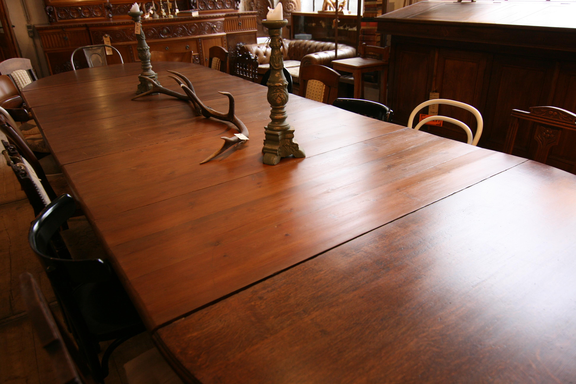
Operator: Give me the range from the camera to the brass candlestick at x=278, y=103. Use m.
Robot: About 1.709 meters
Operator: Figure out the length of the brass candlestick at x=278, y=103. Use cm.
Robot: About 49.2 centimeters
